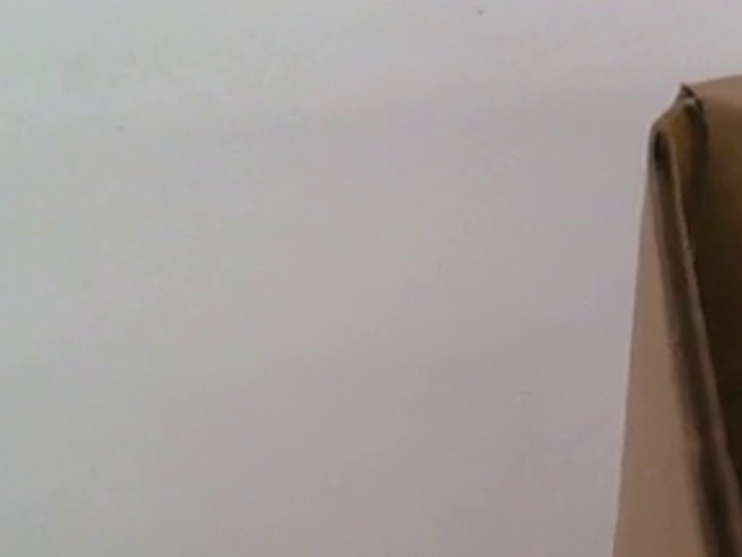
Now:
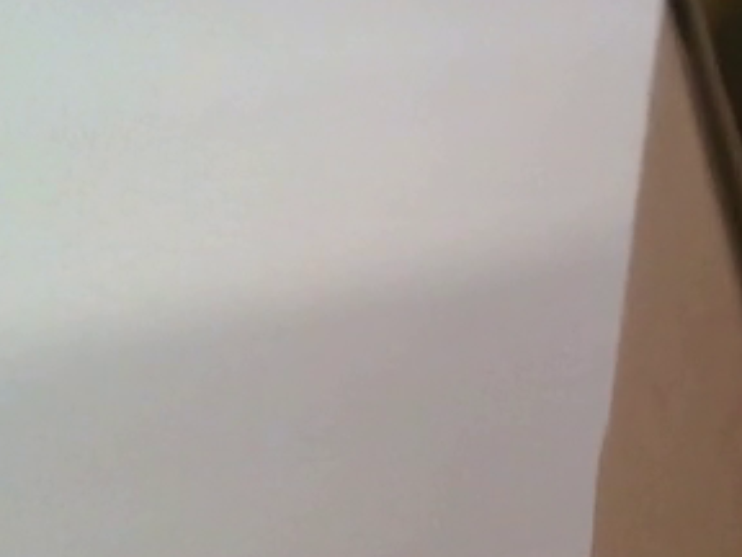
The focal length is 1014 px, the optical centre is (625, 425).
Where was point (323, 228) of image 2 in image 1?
[339, 425]
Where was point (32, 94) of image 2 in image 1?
[135, 276]
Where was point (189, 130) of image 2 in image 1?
[249, 323]
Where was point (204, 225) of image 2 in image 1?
[256, 416]
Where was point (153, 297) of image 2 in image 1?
[219, 477]
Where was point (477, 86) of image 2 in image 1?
[465, 296]
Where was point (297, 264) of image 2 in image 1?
[319, 457]
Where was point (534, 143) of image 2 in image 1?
[500, 357]
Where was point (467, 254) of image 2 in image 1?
[438, 458]
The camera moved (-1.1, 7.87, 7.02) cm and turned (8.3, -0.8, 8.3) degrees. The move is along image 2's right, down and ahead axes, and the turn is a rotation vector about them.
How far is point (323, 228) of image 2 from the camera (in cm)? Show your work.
Same point in image 1: (339, 425)
Lens distortion: small
Without the rotation = (339, 425) rotated by (-8.3, 0.8, -8.3) degrees = (364, 613)
Shift in y = 613 - 228 = 385 px
Pixels from centre = 613 - 425 = 188 px
Depth = (focal length * move down - pixels from centre * move ahead) / shift = (1014 * 7.87 - 188 * 7.02) / 385 = (7980.18 - 1319.76) / 385 = 6660.42 / 385 = 17.3 cm
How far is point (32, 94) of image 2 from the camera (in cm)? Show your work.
Same point in image 1: (135, 276)
Lens distortion: too large to triangulate
Estimated depth ≈ 18.5 cm
